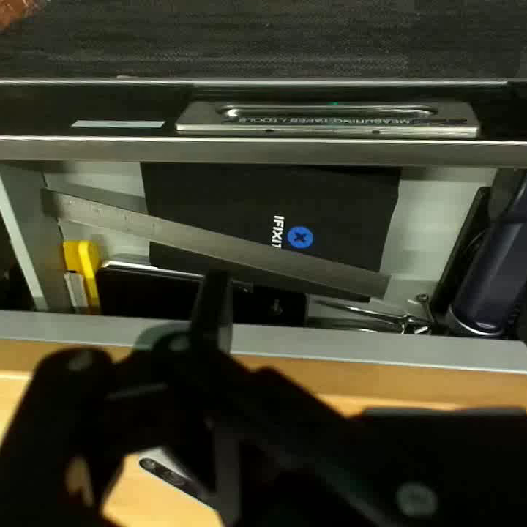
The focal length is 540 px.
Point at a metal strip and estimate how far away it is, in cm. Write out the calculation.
Location: (297, 266)
Opposite edges: (43, 202), (386, 288)
Size in pixels = √((386 - 43)² + (288 - 202)²) = 354 px
Real size ≈ 31.3 cm
Distance from the camera = focal length · real size / size in pixels = 540 · 31.3 / 354 = 47.7 cm
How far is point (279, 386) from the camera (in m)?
0.092
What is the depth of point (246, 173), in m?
0.420
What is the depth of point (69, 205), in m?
0.478
